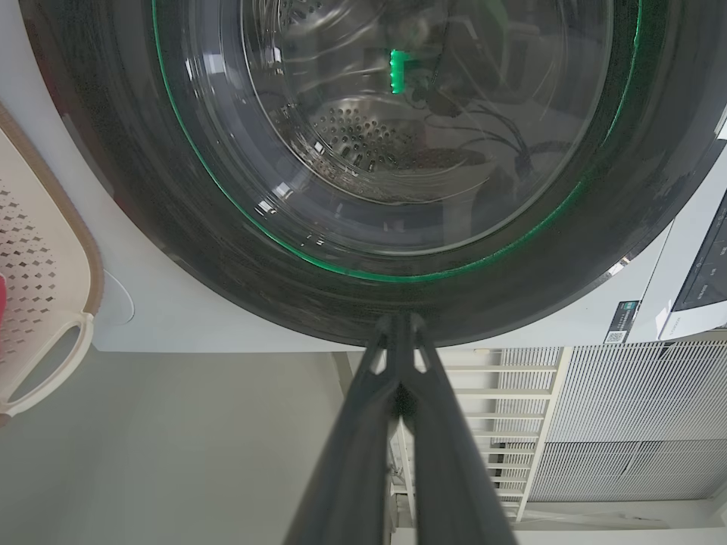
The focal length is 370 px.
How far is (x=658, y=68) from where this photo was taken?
0.747ft

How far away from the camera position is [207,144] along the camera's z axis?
0.315 m

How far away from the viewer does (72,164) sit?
364 mm

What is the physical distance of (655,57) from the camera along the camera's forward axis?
8.89 inches

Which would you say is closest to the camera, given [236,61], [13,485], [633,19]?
[633,19]

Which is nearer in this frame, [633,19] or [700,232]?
[633,19]

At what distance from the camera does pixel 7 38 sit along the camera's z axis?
11.88 inches

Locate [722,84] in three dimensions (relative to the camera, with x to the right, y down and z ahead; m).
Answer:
(0.234, -0.124, 0.210)

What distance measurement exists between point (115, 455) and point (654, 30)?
2.705 ft

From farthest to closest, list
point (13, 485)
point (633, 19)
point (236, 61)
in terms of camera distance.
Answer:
point (13, 485), point (236, 61), point (633, 19)

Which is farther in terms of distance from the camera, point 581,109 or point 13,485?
point 13,485

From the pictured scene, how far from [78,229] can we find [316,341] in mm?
275

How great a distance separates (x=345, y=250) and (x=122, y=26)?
0.236 m

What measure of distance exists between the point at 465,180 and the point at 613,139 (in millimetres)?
123

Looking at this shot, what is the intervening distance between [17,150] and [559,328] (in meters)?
0.570

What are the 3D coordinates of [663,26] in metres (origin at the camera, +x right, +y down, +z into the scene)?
(0.196, -0.163, 0.214)

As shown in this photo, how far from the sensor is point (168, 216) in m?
0.327

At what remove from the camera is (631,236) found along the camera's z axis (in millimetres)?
283

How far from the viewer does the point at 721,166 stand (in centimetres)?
28.3

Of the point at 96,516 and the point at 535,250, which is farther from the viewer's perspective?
the point at 96,516

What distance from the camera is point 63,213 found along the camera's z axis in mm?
386

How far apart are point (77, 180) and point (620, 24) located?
0.482m

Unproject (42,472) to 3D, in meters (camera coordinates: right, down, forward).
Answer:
(-0.405, 0.253, 0.487)
